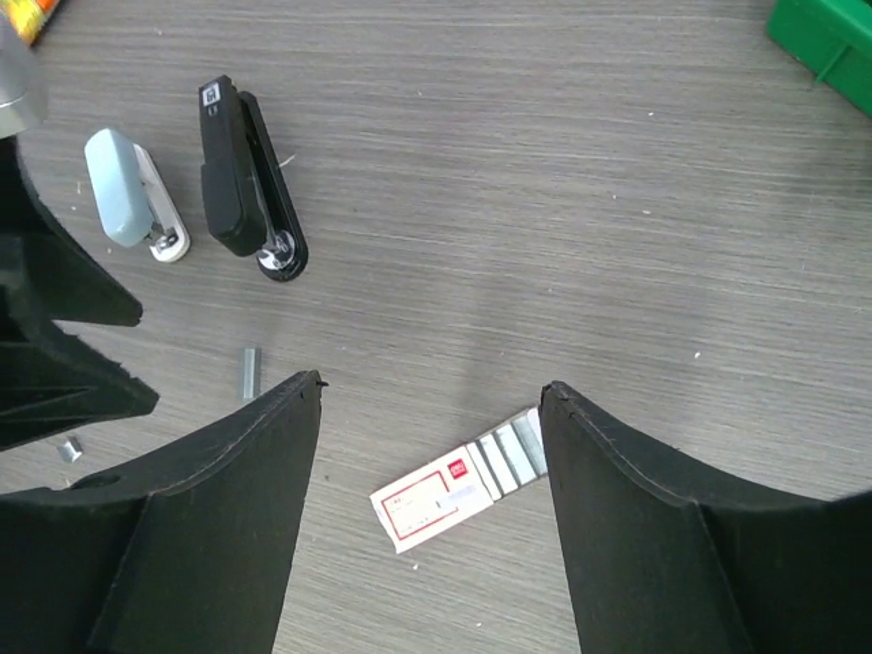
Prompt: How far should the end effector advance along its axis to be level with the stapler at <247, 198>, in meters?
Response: 0.185

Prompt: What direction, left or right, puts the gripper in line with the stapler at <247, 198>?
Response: left

